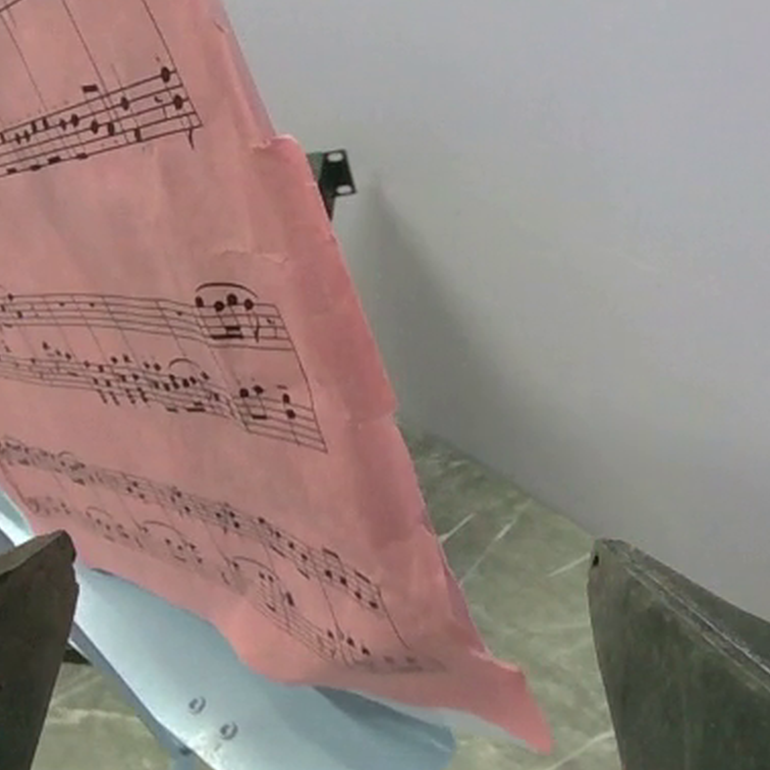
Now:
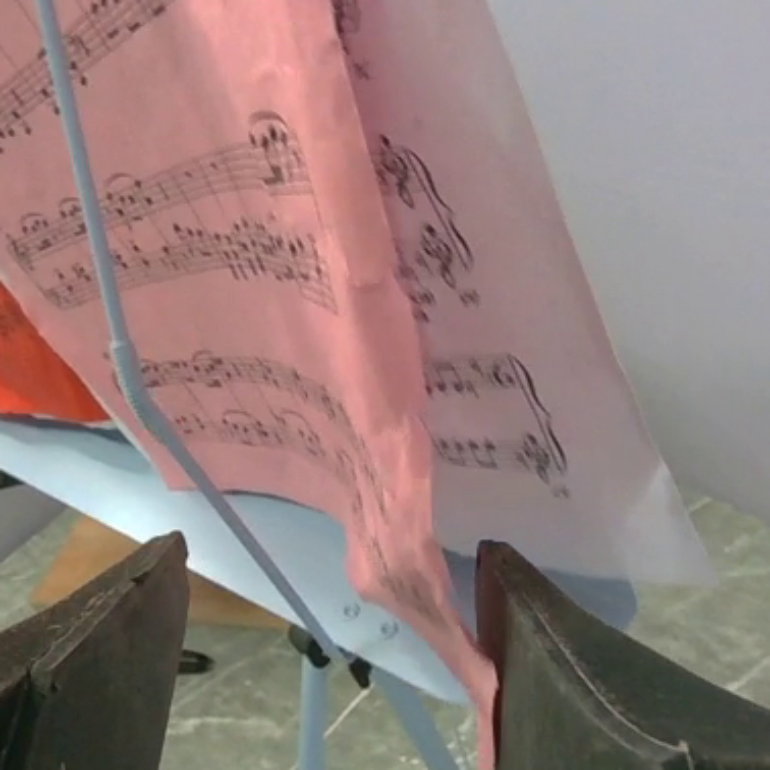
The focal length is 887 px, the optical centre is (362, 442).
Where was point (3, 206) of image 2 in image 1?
out of view
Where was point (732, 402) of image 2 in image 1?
[638, 461]
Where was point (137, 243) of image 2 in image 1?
[7, 344]
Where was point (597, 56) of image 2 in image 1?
[546, 116]
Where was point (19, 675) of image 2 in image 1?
on the gripper
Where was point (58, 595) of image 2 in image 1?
out of view
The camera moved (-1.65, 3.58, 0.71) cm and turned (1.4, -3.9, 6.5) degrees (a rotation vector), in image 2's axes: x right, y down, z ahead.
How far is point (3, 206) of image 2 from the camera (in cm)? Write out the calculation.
Same point in image 1: out of view, so can't triangulate
Depth: about 23.1 cm
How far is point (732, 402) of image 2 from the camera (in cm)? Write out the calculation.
Same point in image 1: (638, 461)
Lens distortion: small
Without the rotation = (638, 461) rotated by (-1.4, 3.9, -6.5) degrees = (707, 448)
Shift in y = 448 - 402 = 46 px
Pixels from centre = 448 - 442 = 6 px
Depth = (focal length * move down - pixels from centre * move ahead) / shift = (887 * 3.58 - 6 * 0.71) / 46 = (3175.46 - 4.26) / 46 = 3171.2 / 46 = 68.9 cm
